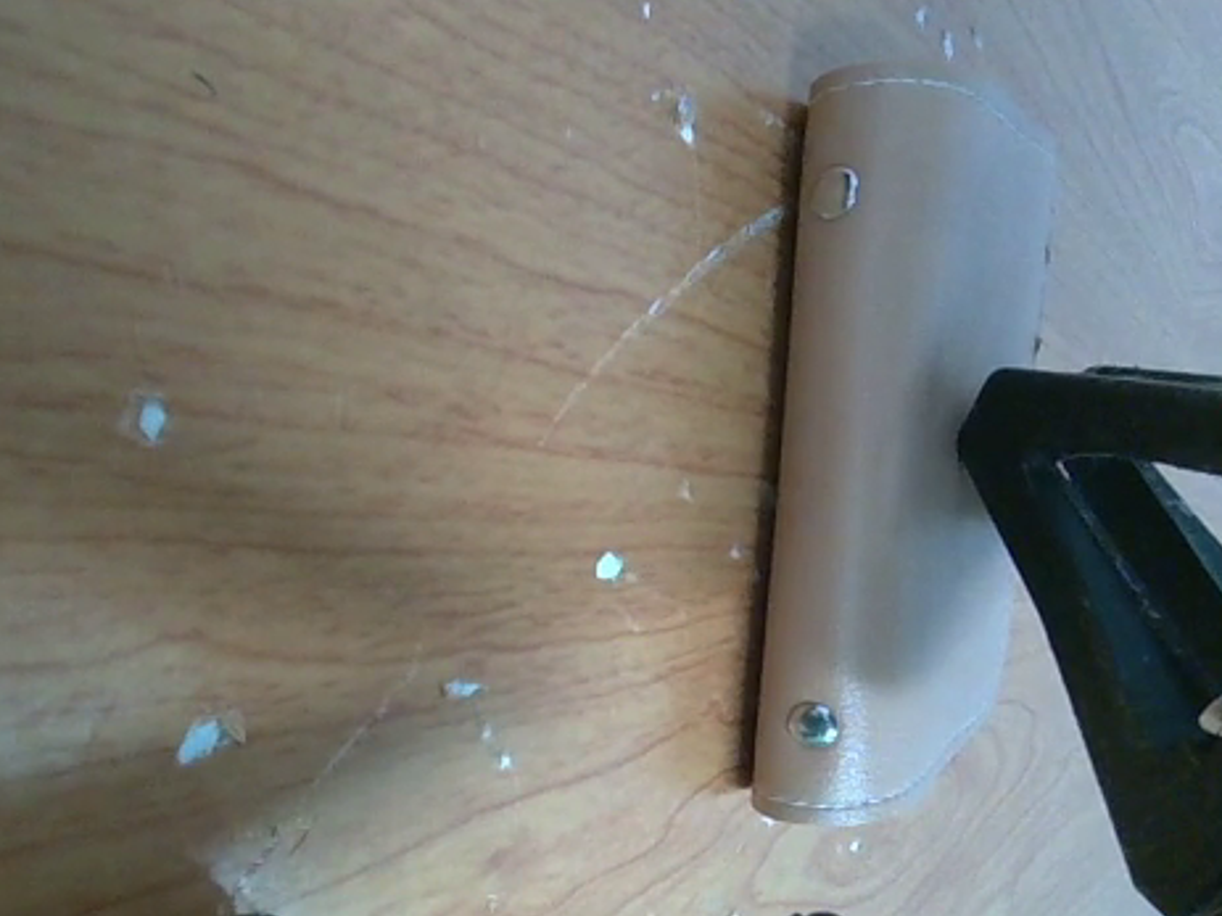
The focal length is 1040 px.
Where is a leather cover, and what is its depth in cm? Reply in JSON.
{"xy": [930, 178], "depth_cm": 13.7}
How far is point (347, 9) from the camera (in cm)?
8.8
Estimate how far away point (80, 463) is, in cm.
7.7
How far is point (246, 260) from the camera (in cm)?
8.5
